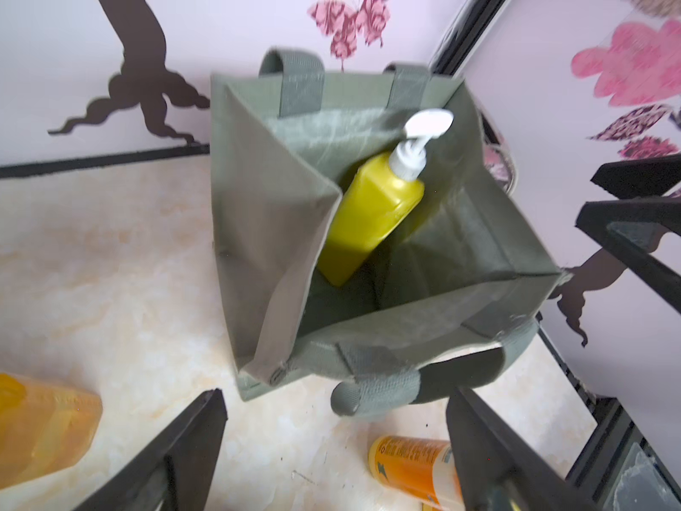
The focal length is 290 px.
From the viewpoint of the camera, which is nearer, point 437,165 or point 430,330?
point 430,330

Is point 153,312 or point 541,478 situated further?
point 153,312

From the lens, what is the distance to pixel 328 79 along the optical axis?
0.220 metres

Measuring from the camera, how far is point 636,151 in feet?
1.555

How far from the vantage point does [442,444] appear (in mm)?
287

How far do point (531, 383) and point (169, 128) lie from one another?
2.529 ft

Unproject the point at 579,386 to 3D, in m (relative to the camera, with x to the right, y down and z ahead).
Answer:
(0.497, 0.255, 0.616)

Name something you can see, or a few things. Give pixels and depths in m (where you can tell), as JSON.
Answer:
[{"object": "yellow AXE pump bottle", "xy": [369, 217], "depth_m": 0.329}, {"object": "grey-green shopping bag", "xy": [271, 248]}]

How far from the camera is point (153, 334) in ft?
1.144

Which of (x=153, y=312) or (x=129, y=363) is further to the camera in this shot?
(x=153, y=312)

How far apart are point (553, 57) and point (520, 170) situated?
0.197 m

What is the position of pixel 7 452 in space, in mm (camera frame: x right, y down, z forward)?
(-199, 110, 170)

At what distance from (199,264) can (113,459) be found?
0.712 feet

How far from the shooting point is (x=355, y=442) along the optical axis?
1.273 feet

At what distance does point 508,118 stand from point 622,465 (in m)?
0.647

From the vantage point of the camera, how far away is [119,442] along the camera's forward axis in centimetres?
30.0

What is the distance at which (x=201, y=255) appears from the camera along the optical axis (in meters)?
0.409

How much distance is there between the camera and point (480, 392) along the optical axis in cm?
49.7
